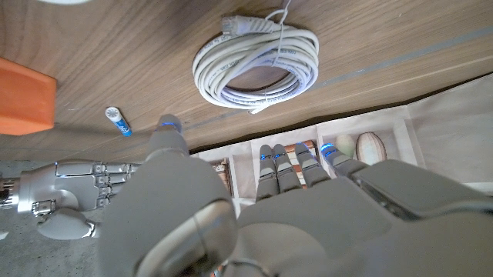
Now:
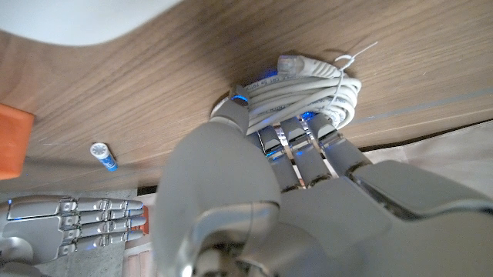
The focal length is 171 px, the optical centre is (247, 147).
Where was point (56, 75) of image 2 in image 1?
[65, 38]
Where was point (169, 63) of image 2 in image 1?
[151, 20]
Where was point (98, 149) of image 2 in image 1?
[111, 112]
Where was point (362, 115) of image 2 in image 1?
[350, 68]
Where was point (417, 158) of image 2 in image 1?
[421, 115]
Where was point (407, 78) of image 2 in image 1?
[384, 22]
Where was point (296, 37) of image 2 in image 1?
out of view
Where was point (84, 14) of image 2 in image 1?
out of view
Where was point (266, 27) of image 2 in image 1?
out of view
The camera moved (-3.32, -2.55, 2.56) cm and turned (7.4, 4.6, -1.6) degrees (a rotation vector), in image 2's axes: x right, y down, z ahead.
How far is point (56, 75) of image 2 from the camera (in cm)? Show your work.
Same point in image 1: (65, 38)
Lens distortion: small, but non-square pixels can throw off triangulation
Depth by eye ≈ 11.9 cm
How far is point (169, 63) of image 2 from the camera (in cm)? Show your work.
Same point in image 1: (151, 20)
Lens distortion: small, but non-square pixels can throw off triangulation
Depth by eye ≈ 12.0 cm
